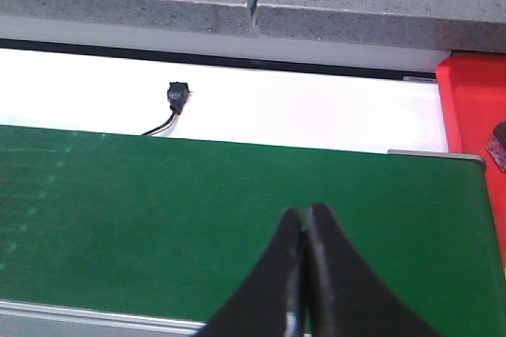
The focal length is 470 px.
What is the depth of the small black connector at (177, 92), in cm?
55.4
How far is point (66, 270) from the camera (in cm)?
31.8
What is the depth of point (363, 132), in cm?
49.5
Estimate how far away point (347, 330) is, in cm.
6.6
